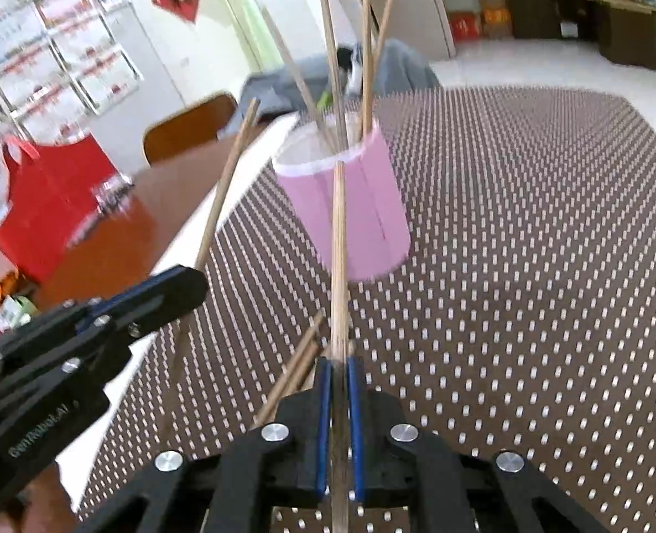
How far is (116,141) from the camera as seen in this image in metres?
1.159

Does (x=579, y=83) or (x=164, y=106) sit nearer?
(x=164, y=106)

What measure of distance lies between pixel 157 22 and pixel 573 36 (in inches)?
162.79

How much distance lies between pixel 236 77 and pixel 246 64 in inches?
6.98

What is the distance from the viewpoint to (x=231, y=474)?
6.2 centimetres

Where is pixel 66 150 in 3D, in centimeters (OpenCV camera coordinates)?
(-75.1, -34.8, 74.3)

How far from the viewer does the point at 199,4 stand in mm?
1550

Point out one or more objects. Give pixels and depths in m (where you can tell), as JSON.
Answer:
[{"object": "cup", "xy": [369, 217]}, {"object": "red bag", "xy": [44, 200], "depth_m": 0.692}]

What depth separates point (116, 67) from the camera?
3.628 ft

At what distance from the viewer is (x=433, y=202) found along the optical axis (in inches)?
12.50

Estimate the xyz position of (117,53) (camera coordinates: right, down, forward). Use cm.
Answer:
(-92.4, -95.3, 109.6)

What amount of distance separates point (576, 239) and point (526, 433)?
0.534 feet

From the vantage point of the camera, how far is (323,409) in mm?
91

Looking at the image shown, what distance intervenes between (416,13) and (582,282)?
3635 mm

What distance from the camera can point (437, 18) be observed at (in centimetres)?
266.0

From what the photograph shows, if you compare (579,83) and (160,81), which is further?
(579,83)

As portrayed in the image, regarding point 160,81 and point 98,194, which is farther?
point 160,81

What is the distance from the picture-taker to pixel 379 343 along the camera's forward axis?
23.8 cm
